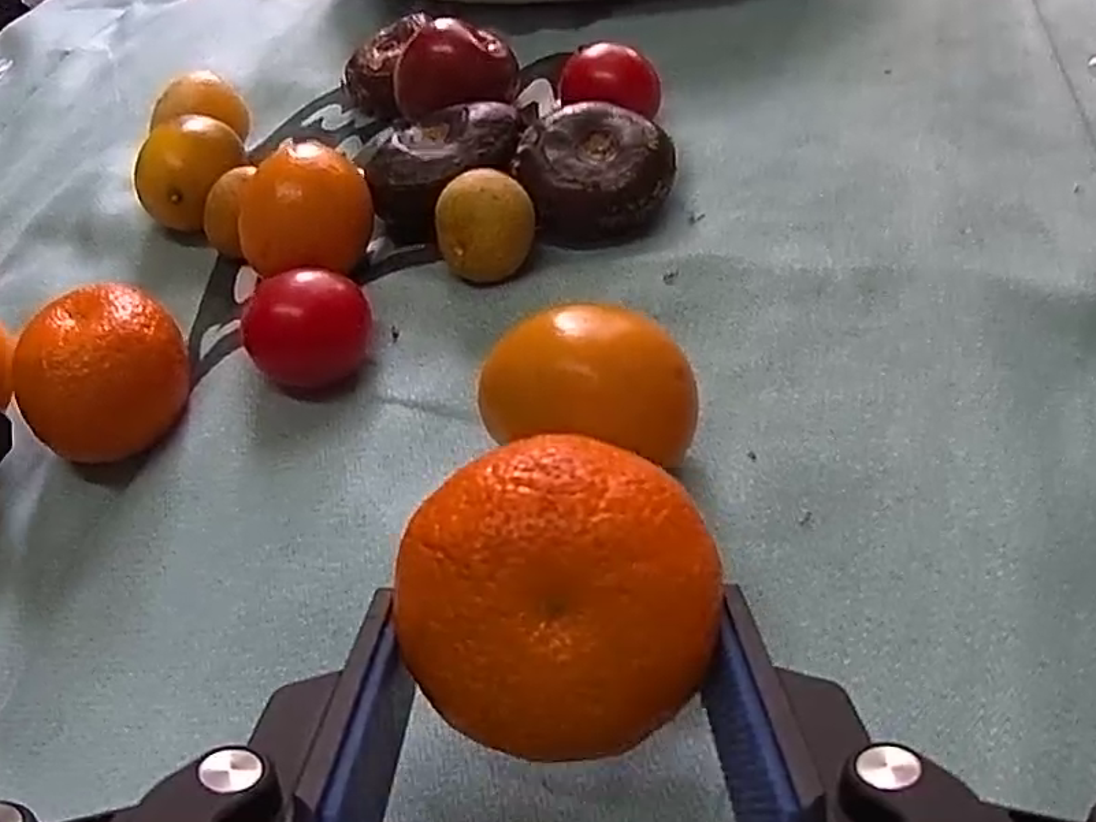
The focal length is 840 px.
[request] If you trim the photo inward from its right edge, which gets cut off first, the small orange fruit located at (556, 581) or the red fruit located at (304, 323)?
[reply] the small orange fruit
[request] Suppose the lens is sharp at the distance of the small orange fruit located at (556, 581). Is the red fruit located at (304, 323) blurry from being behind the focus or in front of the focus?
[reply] behind the focus
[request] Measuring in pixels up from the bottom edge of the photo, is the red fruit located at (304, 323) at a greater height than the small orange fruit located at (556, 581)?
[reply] yes
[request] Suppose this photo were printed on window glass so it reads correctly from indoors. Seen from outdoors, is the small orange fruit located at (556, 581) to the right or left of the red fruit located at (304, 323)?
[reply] left
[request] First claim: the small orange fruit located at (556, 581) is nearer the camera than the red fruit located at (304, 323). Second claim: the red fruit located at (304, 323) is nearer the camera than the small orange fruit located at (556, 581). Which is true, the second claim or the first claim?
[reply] the first claim
